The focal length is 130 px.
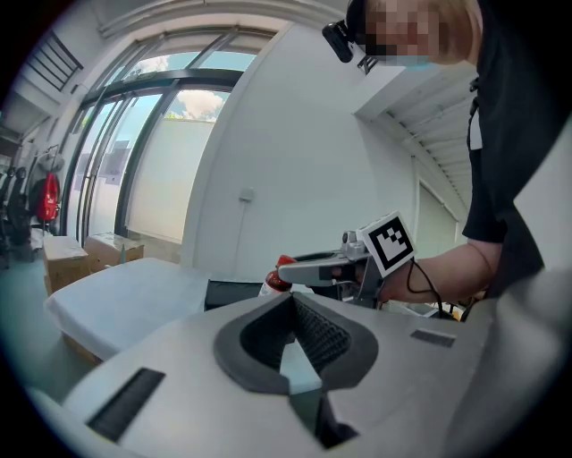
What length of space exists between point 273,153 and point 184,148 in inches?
37.76

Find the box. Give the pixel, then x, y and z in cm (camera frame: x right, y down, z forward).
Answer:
(233,291), at (-19.2, 22.7, 43.4)

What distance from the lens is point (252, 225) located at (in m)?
0.912

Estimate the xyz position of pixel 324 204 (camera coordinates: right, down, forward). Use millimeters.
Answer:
(297, -184, 1045)

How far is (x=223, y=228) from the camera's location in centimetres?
86.3

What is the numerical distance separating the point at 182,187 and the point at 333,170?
4.540 feet

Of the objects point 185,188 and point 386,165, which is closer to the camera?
point 185,188

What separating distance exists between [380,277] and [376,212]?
132.9cm

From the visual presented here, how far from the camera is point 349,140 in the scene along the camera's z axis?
110.5 cm

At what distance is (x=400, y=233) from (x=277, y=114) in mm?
1249

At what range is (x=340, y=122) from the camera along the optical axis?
107.6 cm

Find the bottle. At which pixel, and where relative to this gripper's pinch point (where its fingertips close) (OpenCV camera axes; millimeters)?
(275, 280), offset (-26, 29, 90)

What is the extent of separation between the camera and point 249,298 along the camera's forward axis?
413 millimetres

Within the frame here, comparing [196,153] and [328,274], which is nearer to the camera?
[328,274]

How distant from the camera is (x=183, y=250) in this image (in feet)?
2.547

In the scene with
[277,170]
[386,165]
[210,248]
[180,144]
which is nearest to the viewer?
[210,248]

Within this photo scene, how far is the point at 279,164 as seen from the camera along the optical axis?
3.096 feet

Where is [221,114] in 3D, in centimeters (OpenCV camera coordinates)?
(-51.4, -87.1, 79.9)

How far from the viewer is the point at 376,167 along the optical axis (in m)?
1.201
